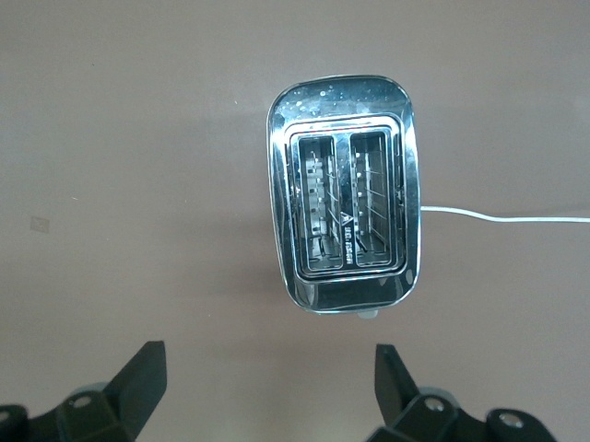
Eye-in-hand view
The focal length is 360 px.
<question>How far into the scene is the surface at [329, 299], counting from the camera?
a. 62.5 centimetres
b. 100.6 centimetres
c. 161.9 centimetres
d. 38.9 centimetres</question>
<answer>d</answer>
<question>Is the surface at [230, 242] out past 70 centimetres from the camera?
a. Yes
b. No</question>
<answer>b</answer>
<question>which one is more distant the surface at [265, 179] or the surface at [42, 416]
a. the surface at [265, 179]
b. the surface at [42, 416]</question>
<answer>a</answer>
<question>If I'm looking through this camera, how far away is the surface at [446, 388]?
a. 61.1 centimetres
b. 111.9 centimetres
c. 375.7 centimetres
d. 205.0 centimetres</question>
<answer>a</answer>
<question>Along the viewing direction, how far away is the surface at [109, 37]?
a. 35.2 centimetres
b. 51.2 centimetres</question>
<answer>b</answer>
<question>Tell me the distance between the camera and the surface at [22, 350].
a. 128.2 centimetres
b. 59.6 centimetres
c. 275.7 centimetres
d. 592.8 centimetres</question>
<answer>b</answer>
